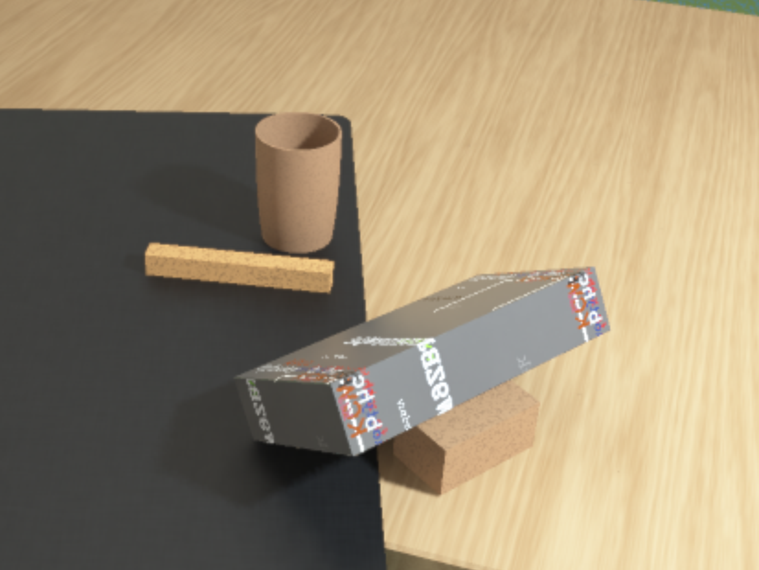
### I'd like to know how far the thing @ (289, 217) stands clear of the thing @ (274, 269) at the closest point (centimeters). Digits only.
2.4

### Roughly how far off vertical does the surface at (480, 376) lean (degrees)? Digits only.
32

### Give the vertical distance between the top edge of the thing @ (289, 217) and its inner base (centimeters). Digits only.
6.7

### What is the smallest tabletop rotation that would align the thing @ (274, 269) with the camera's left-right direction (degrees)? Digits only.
6

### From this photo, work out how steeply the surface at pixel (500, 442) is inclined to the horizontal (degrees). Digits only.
90

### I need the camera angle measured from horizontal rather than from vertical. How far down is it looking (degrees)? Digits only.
34

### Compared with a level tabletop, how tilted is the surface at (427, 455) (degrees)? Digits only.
90

